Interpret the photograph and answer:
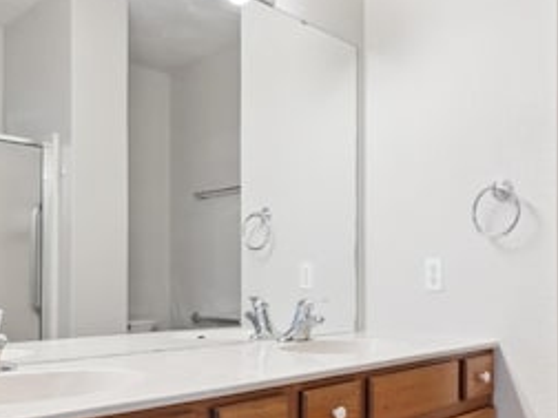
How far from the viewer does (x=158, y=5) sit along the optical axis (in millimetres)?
1888

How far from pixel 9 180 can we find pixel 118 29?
52 centimetres

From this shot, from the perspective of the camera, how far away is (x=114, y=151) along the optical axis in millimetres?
1743

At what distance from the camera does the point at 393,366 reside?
1.50 m

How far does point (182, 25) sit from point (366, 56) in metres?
0.74

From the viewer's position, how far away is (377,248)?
2.24 metres

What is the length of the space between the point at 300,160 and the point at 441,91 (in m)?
0.52

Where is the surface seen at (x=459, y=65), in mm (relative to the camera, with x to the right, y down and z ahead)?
(588, -455, 2072)

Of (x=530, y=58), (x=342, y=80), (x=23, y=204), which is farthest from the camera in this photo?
(x=342, y=80)

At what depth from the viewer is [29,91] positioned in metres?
1.58

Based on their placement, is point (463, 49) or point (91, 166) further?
point (463, 49)

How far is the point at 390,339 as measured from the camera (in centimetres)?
202

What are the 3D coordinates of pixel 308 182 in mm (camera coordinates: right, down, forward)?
(112, -83, 2217)

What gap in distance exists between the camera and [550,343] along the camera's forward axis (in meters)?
1.75

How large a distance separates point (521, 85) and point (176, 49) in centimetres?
101

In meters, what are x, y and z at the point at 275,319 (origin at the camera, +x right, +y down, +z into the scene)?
(0.00, 0.37, 2.12)

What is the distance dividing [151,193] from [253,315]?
1.68 ft

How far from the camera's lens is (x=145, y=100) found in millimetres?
1820

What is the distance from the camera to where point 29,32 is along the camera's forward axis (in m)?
1.62

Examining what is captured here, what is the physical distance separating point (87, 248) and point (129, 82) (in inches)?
18.2

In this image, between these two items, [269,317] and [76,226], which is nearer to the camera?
[76,226]

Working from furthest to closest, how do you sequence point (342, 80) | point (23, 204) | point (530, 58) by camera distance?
point (342, 80), point (530, 58), point (23, 204)

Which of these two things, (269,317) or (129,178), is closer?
(129,178)
